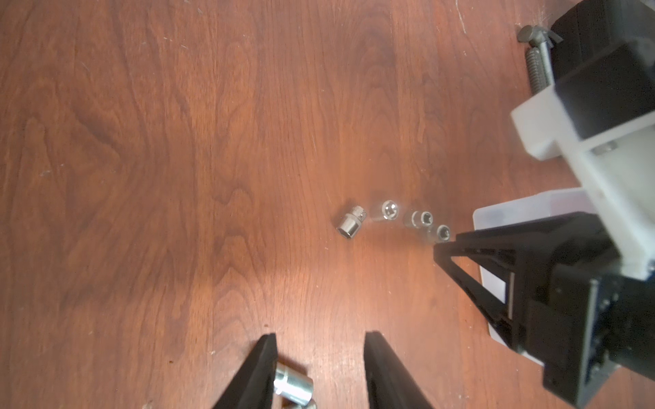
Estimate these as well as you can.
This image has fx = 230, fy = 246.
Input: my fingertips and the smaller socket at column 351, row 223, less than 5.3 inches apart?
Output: Yep.
